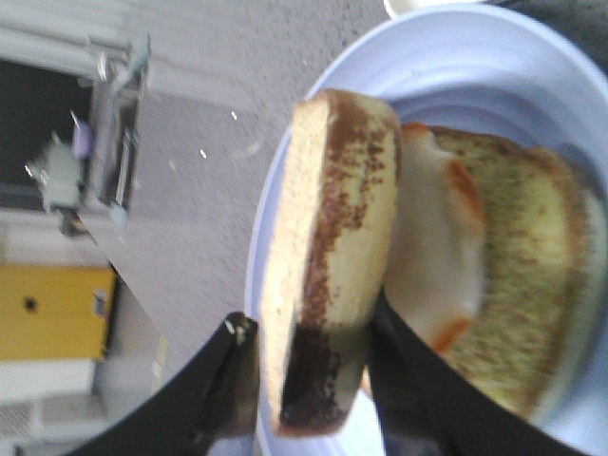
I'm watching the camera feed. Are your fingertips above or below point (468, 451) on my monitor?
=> Above
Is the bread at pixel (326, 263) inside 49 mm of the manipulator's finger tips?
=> Yes
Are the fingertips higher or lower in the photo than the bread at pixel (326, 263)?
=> Lower
